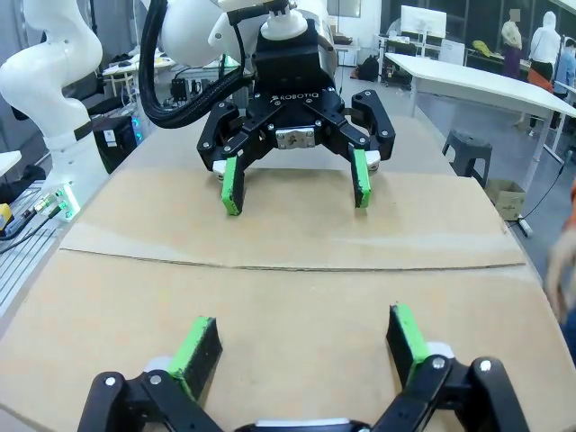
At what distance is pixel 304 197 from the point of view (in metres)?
0.25

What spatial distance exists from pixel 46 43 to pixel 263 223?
1.992ft

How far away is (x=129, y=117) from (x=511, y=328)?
231.7 centimetres

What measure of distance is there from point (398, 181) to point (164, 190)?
19.4 cm

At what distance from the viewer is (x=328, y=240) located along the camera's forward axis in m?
0.20

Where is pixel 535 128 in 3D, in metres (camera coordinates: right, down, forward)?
(3.130, -1.208, 3.174)

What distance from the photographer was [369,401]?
0.390ft

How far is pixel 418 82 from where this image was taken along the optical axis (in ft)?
3.97

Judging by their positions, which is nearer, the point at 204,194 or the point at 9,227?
the point at 204,194

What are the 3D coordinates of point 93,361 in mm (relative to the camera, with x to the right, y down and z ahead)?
(-94, 66, 127)

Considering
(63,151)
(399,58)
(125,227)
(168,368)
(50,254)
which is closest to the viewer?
(168,368)

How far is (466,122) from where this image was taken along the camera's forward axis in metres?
3.14

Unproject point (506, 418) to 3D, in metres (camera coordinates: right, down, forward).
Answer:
(0.061, 0.055, 0.065)

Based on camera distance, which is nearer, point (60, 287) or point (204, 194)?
point (60, 287)

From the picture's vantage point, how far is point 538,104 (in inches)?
45.07

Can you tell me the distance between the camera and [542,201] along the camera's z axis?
6.651 feet

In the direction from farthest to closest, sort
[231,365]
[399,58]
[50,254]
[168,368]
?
[399,58], [50,254], [231,365], [168,368]

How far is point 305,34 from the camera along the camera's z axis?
238 millimetres

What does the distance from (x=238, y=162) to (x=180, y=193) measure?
0.167 feet

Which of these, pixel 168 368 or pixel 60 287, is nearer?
pixel 168 368

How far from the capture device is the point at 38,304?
14.9cm

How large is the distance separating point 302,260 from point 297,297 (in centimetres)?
2.7

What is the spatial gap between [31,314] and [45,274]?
0.106 feet
